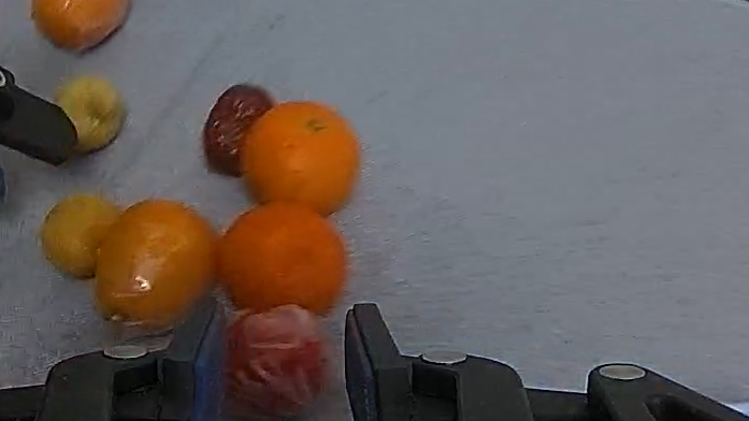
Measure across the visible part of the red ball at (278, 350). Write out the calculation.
Actual size ~ 2.9 cm
Edge pixels: (278, 307), (278, 417)
Size in the image = 417 - 307 = 110 px
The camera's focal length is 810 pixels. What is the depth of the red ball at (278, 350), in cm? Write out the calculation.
Distance from the camera = focal length * actual size / size in the image = 810 * 2.9 / 110 = 21.4 cm
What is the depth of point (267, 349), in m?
0.200
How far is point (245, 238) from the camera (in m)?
0.229
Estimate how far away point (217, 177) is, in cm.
27.5
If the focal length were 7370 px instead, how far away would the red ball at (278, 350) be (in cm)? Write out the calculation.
Distance from the camera = focal length * actual size / size in the image = 7370 * 2.9 / 110 = 194.3 cm
